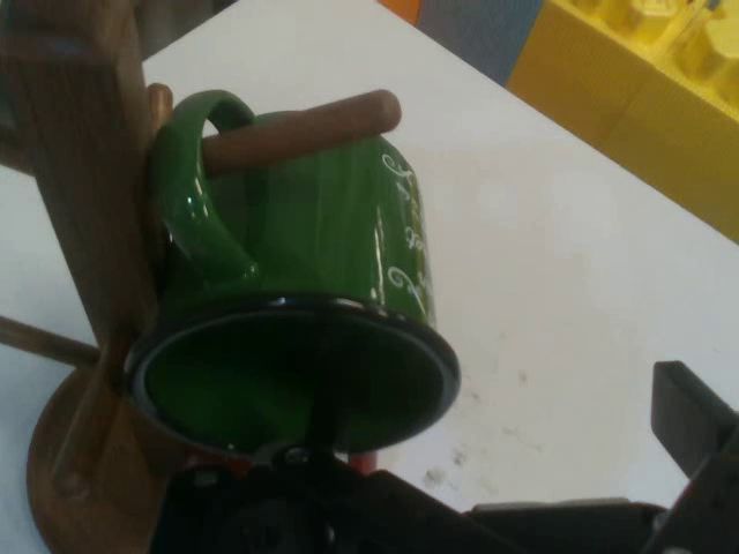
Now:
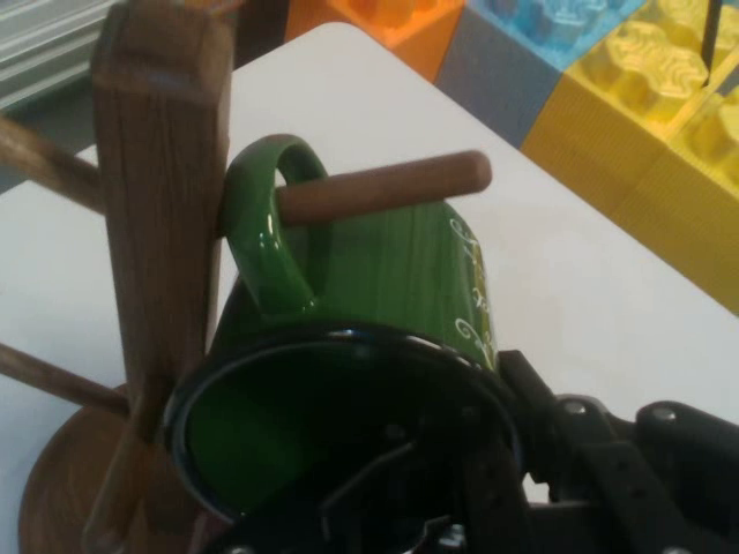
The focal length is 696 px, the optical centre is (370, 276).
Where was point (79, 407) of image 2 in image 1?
[71, 369]
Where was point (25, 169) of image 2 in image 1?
out of view
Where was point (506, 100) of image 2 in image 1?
[490, 32]
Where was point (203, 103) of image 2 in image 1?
[100, 63]
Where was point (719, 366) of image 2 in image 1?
[705, 285]
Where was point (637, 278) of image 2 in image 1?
[621, 204]
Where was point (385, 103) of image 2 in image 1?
[359, 45]
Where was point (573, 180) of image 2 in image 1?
[563, 109]
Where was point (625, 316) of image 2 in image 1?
[608, 243]
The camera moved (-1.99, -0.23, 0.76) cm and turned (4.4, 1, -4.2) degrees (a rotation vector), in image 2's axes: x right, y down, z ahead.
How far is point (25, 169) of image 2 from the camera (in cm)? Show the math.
Match in image 1: out of view, so can't triangulate
Estimated depth ≈ 14.9 cm
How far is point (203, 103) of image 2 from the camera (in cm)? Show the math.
Match in image 1: (100, 63)
Lens distortion: small
With the camera's turn undone = (100, 63) rotated by (-4.4, -1, 4.2) degrees = (106, 100)
Disparity in x = 106 − 203 = -97 px
Pixels from centre = 106 − 370 = -264 px
Depth = (focal length × move right − pixels from centre × move ahead) / disparity = (696 × (-1.99) − (-264) × 0.76) / (-97) = (-1385.04 − (-200.64)) / (-97) = -1184.4 / (-97) = 12.2 cm
